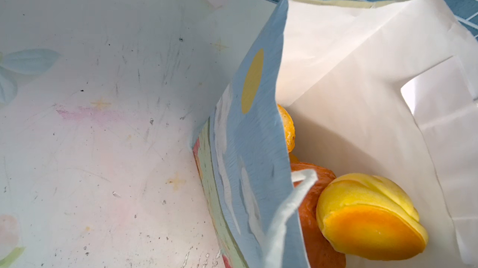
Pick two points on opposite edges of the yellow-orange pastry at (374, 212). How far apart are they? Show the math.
Actual span ≈ 6.3 cm
Edges: (366, 258), (381, 177)
Span in the image = √((381 − 366)² + (258 − 177)²) = 82 px
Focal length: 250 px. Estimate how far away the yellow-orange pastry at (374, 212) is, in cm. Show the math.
Depth = focal length × actual span / span in the image = 250 × 6.3 / 82 = 19.2 cm
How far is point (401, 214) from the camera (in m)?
0.18
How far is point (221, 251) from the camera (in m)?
0.33
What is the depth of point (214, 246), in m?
0.34
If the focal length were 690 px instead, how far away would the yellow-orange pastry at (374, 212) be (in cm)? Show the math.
Depth = focal length × actual span / span in the image = 690 × 6.3 / 82 = 53.0 cm
